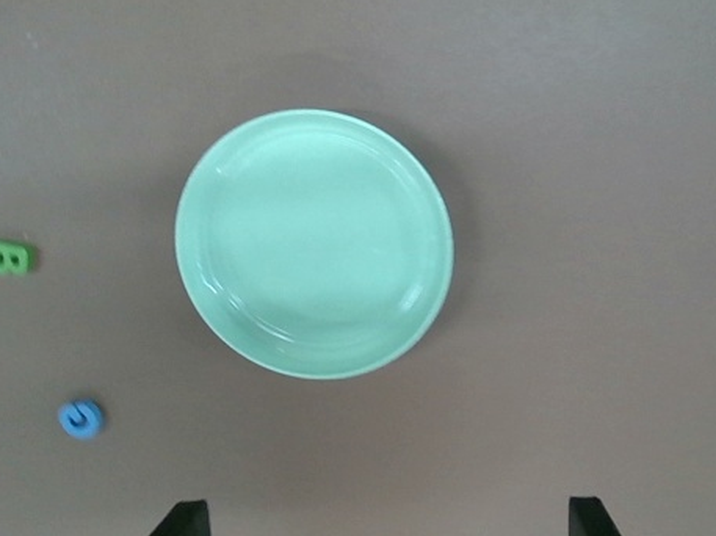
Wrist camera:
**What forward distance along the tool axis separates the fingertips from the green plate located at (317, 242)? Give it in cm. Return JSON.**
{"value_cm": 30.1}

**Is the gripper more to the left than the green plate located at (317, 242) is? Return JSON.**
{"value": false}

